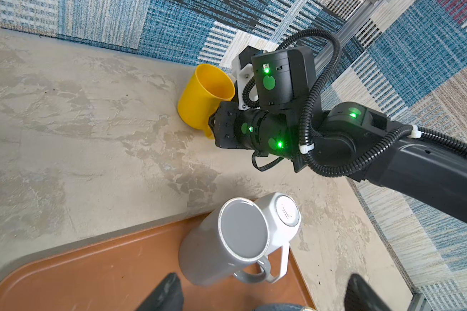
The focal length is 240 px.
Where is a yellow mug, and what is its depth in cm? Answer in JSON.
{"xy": [200, 90], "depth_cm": 41.3}
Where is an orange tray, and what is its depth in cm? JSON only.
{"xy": [60, 305], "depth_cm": 24.7}
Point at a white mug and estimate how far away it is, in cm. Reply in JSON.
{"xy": [278, 207], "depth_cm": 34.7}
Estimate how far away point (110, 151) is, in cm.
36.0
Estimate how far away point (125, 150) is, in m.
0.375
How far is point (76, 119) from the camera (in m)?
0.355
